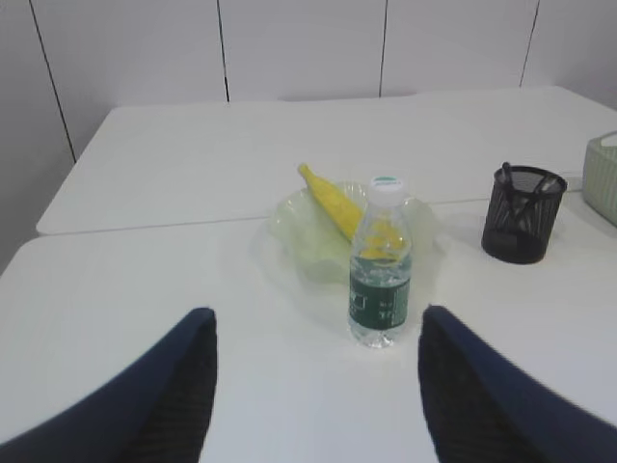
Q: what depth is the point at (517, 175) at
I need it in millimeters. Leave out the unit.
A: 603
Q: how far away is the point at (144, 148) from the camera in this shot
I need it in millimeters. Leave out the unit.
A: 923
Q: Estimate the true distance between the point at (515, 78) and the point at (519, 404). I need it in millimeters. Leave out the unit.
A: 1346
